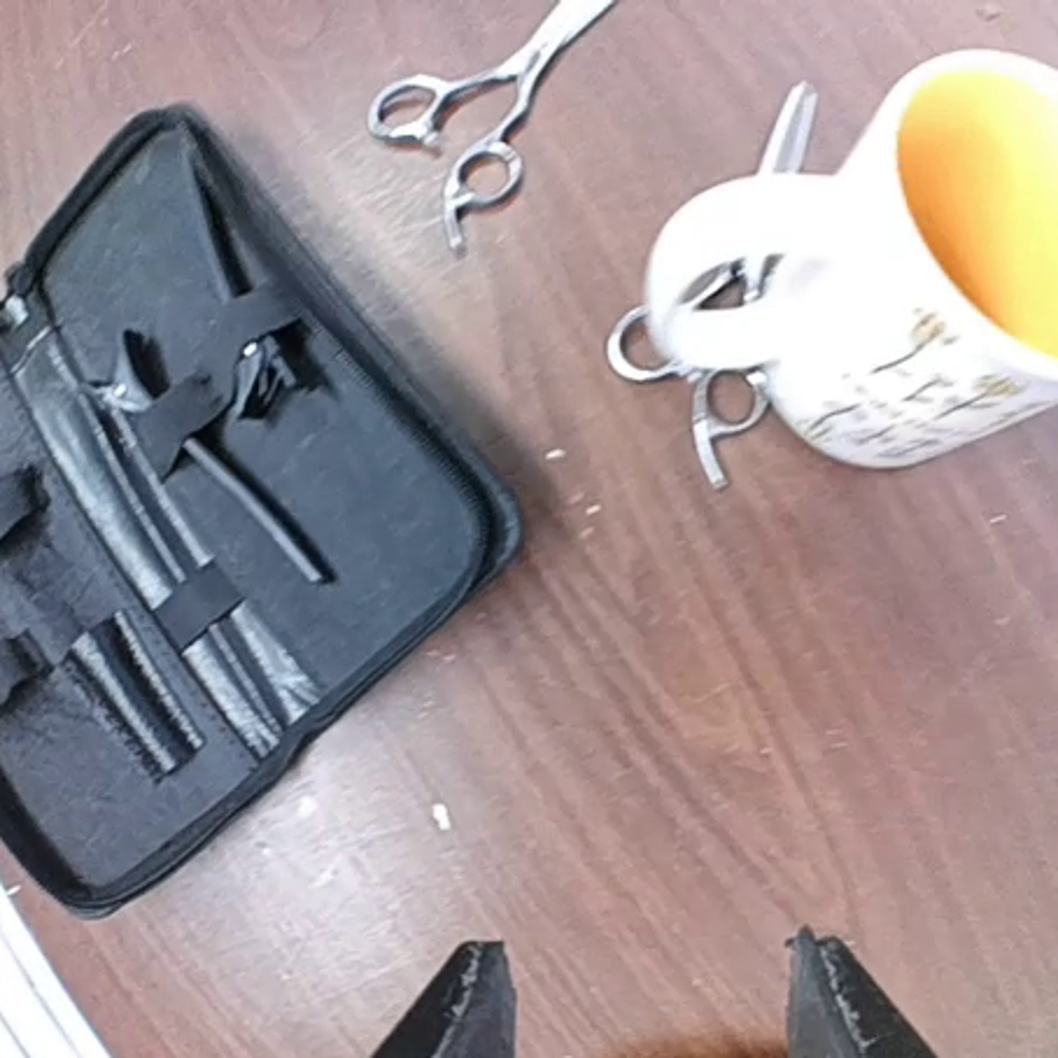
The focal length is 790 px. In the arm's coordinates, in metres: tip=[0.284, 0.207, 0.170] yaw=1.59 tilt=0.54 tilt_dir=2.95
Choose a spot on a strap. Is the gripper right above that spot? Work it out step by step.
Strap: pixel (203, 600)
Spot straight below the gripper: (587, 778)
Gap right in the picture ≈ -0.127 m
Gap up in the picture ≈ 0.057 m
Picture right, in the arm's axes = (cos(yaw), sin(yaw)) = (cos(1.59), sin(1.59)) = (-0.019, 1.000)
Picture up, in the arm's axes = (-sin(yaw), cos(yaw)) = (-1.000, -0.019)
Move = gap right × picture right + gap up × picture up = -0.127 × (-0.019, 1.000) + 0.057 × (-1.000, -0.019) = (-0.055, -0.128) m
Target = tip + move = (0.284, 0.207) + (-0.055, -0.128) = (0.229, 0.079) m
Length of the move = √((-0.055)² + (-0.128)²) = 0.139 m
Lined up (within 0.02 m)? 0.139 ≥ 0.02, so no
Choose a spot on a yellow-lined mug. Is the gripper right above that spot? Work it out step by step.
Yellow-lined mug: pixel (986, 266)
Spot straight below the gripper: (587, 778)
Gap right in the picture ≈ 0.129 m
Gap up in the picture ≈ 0.163 m
Picture right, in the arm's axes = (cos(yaw), sin(yaw)) = (cos(1.59), sin(1.59)) = (-0.019, 1.000)
Picture up, in the arm's axes = (-sin(yaw), cos(yaw)) = (-1.000, -0.019)
Move = gap right × picture right + gap up × picture up = 0.129 × (-0.019, 1.000) + 0.163 × (-1.000, -0.019) = (-0.165, 0.126) m
Target = tip + move = (0.284, 0.207) + (-0.165, 0.126) = (0.119, 0.333) m
Length of the move = √((-0.165)² + 0.126²) = 0.208 m
Lined up (within 0.02 m)? 0.208 ≥ 0.02, so no
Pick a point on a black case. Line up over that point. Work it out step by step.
Black case: pixel (127, 662)
Spot straight below the gripper: (587, 778)
Gap right in the picture ≈ -0.155 m
Gap up in the picture ≈ 0.036 m
Picture right, in the arm's axes = (cos(yaw), sin(yaw)) = (cos(1.59), sin(1.59)) = (-0.019, 1.000)
Picture up, in the arm's axes = (-sin(yaw), cos(yaw)) = (-1.000, -0.019)
Move = gap right × picture right + gap up × picture up = -0.155 × (-0.019, 1.000) + 0.036 × (-1.000, -0.019) = (-0.033, -0.156) m
Target = tip + move = (0.284, 0.207) + (-0.033, -0.156) = (0.251, 0.051) m
Length of the move = √((-0.033)² + (-0.156)²) = 0.159 m
Lined up already (within 0.02 m)? 0.159 ≥ 0.02, so no
